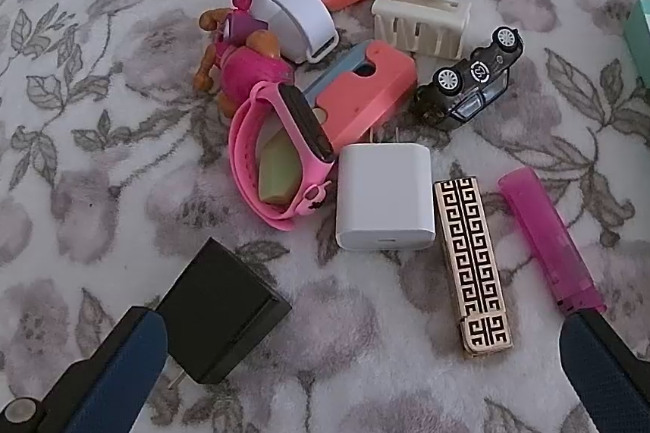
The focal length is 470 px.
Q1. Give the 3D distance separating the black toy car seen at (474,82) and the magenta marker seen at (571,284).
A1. roughly 0.105 m

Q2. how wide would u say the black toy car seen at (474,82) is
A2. roughly 0.025 m

